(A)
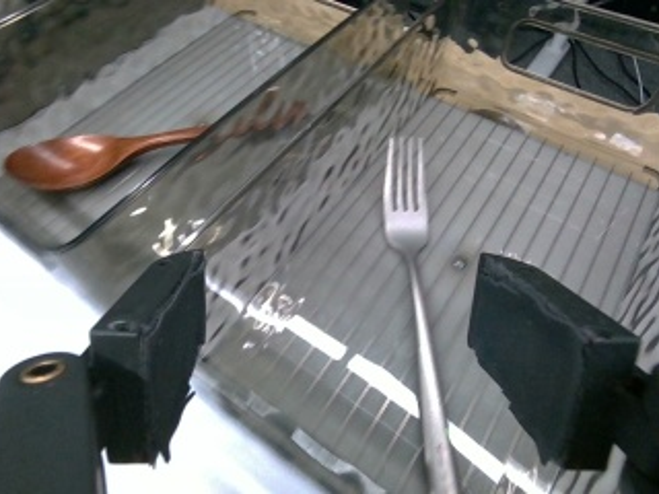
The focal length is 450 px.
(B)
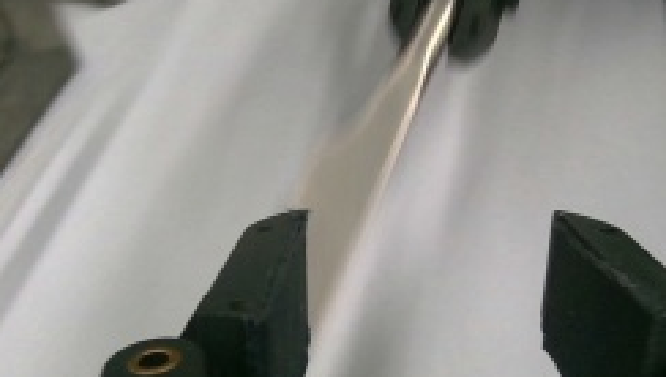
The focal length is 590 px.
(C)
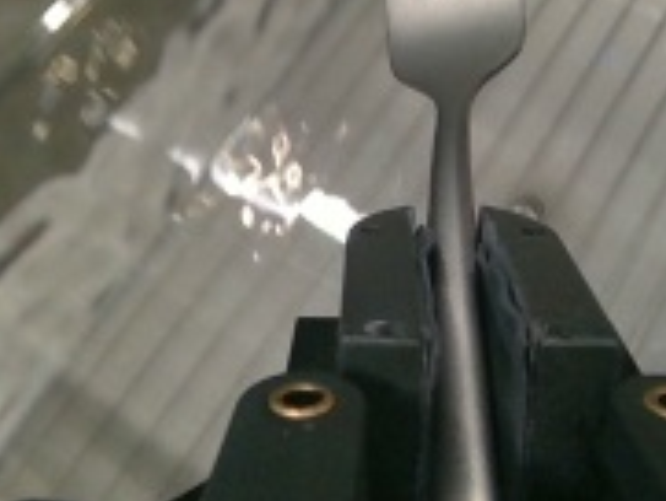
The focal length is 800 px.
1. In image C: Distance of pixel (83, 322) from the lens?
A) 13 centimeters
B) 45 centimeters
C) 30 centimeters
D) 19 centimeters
D
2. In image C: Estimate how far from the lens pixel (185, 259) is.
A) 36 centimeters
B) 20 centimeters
B
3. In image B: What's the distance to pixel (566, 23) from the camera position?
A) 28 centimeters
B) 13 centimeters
A
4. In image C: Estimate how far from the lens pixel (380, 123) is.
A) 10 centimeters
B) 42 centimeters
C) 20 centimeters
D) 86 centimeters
C
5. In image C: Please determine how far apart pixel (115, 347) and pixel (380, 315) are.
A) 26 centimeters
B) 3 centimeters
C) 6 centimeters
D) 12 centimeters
D
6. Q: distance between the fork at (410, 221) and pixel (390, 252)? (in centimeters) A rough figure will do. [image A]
2 centimeters.
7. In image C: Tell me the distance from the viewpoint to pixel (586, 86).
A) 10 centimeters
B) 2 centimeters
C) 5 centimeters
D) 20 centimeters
D
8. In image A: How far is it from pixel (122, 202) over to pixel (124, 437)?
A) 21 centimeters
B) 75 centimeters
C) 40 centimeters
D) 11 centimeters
D
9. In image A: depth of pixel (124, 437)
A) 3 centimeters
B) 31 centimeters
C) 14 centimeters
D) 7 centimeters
D
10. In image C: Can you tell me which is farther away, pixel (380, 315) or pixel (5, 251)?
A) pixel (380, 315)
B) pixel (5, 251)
B
